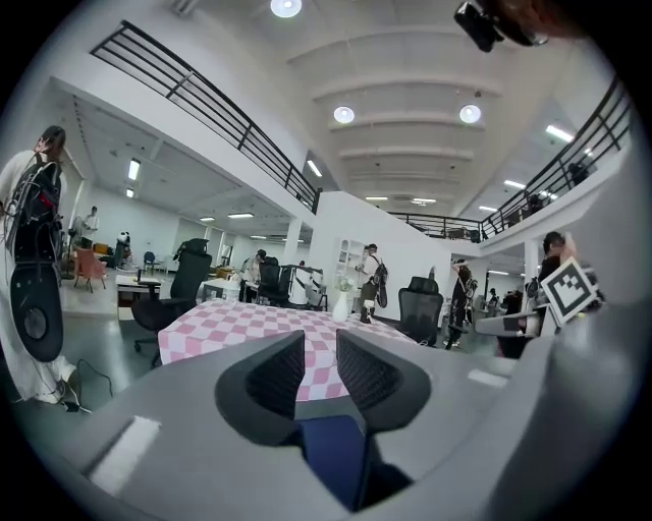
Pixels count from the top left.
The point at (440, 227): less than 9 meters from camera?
yes
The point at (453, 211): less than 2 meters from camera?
no
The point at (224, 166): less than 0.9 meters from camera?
no
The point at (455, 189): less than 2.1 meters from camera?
no
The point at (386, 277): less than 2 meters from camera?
no
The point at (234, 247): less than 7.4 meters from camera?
yes
